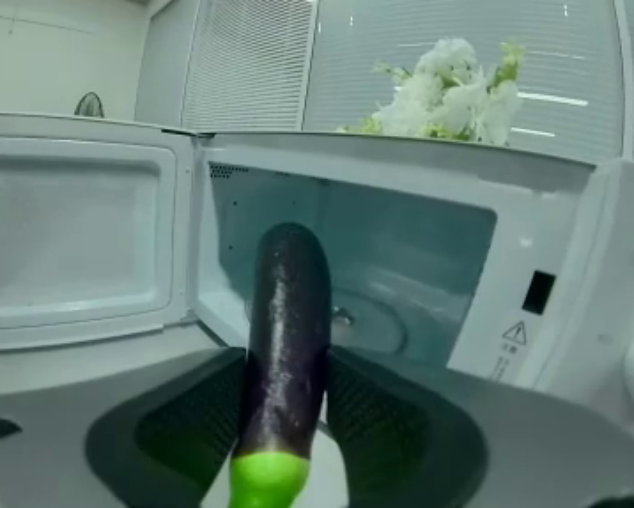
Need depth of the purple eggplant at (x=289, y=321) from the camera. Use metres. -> 0.110 metres, roughly.
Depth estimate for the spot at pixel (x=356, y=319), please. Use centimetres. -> Depth: 35.0 centimetres.
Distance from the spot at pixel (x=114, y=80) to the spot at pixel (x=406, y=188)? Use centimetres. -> Roughly 301.1 centimetres.
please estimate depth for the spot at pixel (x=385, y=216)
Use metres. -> Its depth is about 0.454 metres.
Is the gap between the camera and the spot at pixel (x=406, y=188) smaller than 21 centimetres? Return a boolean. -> true
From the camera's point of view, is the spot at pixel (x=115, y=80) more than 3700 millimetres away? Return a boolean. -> false
